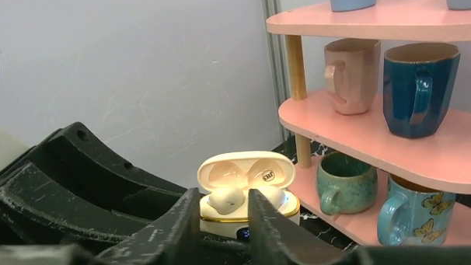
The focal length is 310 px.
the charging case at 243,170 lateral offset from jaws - Right 1.2 cm
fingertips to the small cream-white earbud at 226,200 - 0.4 cm
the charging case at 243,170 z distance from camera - 16.3 cm
